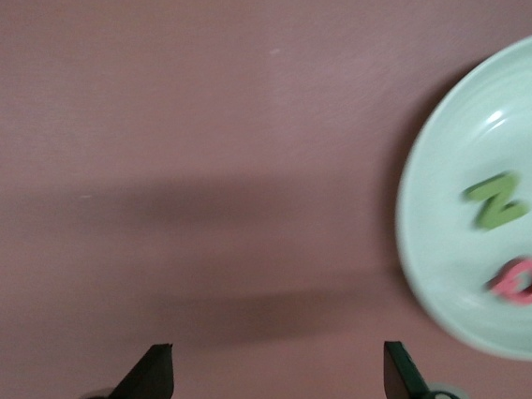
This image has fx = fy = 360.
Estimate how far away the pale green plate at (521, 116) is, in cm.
21.9
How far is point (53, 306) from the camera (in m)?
0.240
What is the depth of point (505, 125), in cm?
22.4
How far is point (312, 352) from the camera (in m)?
0.254
